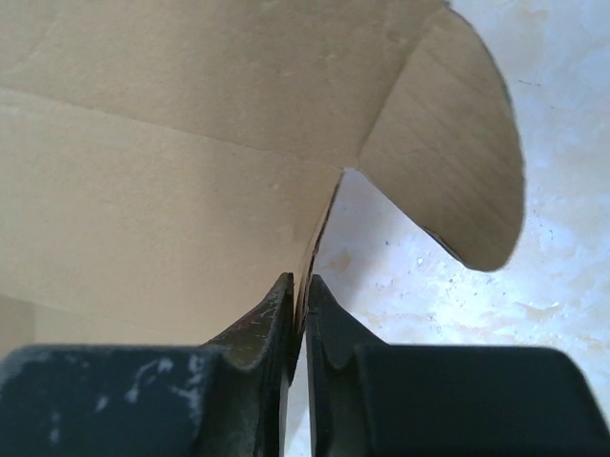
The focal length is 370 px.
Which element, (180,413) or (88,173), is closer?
(180,413)

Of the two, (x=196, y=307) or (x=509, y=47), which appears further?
(x=196, y=307)

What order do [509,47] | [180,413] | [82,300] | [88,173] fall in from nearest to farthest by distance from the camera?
[180,413], [509,47], [88,173], [82,300]

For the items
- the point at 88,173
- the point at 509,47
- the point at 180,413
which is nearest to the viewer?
the point at 180,413

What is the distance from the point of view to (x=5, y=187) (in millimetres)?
260

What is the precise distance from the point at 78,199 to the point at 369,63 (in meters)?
0.21

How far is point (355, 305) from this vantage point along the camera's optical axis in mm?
291

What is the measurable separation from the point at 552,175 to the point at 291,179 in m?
0.16

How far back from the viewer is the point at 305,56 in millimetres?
218

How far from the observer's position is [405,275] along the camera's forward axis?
0.892ft

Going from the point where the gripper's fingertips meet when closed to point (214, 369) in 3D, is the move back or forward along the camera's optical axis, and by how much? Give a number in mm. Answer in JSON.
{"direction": "back", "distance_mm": 113}

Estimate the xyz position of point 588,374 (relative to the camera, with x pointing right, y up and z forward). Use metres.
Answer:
(0.198, -0.100, 0.257)

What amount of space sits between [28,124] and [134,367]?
28.1 cm

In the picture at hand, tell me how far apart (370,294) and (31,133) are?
26.0 centimetres

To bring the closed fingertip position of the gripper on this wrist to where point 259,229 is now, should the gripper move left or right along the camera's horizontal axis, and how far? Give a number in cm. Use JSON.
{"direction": "left", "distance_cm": 2.6}

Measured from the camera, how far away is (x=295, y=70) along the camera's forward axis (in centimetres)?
22.1

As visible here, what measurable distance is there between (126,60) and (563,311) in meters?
0.32

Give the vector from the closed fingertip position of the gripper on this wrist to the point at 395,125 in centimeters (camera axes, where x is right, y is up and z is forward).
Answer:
(5.8, 8.5, 7.7)

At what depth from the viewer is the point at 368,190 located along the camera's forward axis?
25.9 centimetres

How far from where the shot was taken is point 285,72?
22.2 centimetres

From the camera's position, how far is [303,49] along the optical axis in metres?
0.22

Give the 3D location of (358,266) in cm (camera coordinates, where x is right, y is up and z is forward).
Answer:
(4.0, -2.6, 28.0)

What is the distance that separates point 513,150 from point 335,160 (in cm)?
10.8

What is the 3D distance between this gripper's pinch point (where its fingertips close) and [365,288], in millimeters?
146

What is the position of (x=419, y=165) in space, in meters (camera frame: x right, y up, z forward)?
(0.071, 0.041, 0.230)

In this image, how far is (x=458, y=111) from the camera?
21.8cm

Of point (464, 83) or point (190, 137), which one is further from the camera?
point (190, 137)
